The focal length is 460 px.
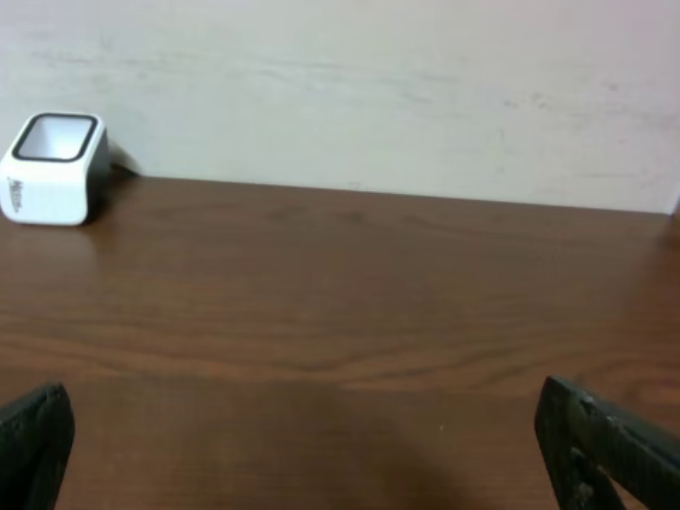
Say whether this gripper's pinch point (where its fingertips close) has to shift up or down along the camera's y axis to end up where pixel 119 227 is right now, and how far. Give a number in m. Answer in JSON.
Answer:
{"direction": "up", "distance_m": 0.063}

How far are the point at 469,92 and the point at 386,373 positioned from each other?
0.38 m

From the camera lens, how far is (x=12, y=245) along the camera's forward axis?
0.41 meters

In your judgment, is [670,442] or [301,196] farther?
[301,196]

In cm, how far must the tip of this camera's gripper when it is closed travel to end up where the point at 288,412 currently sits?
20.8

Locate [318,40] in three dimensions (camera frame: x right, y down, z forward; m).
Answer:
(-0.025, -0.240, 0.511)

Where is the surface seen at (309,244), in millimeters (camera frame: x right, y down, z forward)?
(-33, -11, 475)

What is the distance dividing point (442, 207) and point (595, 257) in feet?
0.57

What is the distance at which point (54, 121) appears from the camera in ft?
1.53

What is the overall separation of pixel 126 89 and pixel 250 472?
1.503 ft

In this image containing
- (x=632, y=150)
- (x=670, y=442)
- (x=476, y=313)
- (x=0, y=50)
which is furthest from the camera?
(x=632, y=150)

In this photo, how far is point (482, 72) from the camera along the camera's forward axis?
54.6cm

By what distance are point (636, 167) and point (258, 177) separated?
488mm

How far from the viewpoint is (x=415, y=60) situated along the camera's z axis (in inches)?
20.95

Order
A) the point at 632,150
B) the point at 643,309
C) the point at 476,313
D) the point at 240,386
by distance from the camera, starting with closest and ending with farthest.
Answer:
the point at 240,386
the point at 476,313
the point at 643,309
the point at 632,150

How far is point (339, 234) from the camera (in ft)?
1.64

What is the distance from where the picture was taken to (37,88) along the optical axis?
506mm

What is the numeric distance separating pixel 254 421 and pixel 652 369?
1.002 ft

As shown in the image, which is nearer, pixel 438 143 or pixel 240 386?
pixel 240 386

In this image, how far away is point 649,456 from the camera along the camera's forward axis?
7.0 centimetres

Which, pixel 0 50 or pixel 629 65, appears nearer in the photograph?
pixel 0 50

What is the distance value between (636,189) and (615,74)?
0.533ft

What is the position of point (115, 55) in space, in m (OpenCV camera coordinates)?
(-0.255, -0.227, 0.497)

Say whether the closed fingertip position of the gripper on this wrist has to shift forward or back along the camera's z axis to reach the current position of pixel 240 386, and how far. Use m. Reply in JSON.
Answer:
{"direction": "forward", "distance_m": 0.209}

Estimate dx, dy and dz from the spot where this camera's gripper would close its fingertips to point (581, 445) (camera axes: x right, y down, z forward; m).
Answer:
(0.052, -0.001, -0.009)

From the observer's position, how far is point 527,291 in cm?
44.8

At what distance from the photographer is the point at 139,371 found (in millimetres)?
301
